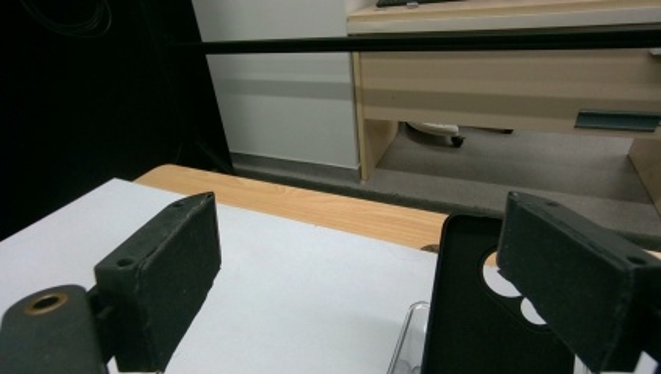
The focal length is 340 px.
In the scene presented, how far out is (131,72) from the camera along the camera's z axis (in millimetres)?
1348

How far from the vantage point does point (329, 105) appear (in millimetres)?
1507

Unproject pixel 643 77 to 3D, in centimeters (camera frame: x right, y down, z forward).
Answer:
(94.5, -33.0, 101.7)

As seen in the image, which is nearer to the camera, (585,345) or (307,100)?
(585,345)

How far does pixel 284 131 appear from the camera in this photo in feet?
5.557

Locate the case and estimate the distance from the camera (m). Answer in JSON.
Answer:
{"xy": [476, 310], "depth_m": 0.208}

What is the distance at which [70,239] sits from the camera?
0.455m

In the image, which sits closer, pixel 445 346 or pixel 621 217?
pixel 445 346

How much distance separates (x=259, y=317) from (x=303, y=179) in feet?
4.708

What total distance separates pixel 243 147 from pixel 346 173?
0.615 meters

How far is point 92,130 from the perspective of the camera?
1.276m

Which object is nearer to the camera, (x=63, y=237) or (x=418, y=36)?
(x=63, y=237)

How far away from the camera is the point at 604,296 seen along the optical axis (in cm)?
6.3

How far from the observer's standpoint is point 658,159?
52.22 inches

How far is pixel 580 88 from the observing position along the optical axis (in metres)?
1.100

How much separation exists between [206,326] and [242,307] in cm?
3.5

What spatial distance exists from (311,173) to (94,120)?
3.120 ft

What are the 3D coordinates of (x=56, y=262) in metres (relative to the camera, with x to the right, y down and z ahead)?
(-0.337, 0.094, 0.416)
